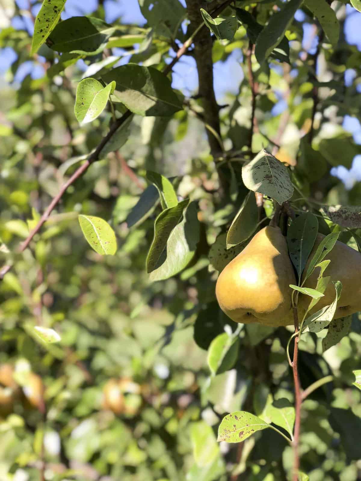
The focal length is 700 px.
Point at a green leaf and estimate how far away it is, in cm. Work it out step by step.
Pixel: (144, 90)
Endpoints: (109, 72), (180, 109)
Apparent size = sqrt((180 - 109)^2 + (109 - 72)^2) = 80 px
Physical size: about 7.7 cm
Distance = focal length * physical size / apparent size = 700 * 7.7 / 80 = 67.4 cm
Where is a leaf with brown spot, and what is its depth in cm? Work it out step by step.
Pixel: (240, 427)
Endpoints: (218, 433), (264, 421)
Apparent size = sqrt((264 - 218)^2 + (433 - 421)^2) = 48 px
Physical size: about 4.1 cm
Distance = focal length * physical size / apparent size = 700 * 4.1 / 48 = 59.8 cm
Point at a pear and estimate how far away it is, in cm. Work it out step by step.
Pixel: (259, 282)
Endpoints: (247, 323), (273, 227)
Apparent size = sqrt((273 - 247)^2 + (323 - 227)^2) = 99 px
Physical size: about 8.3 cm
Distance = focal length * physical size / apparent size = 700 * 8.3 / 99 = 58.7 cm
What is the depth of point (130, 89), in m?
0.665
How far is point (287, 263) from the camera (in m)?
0.595
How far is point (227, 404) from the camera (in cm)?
83.7
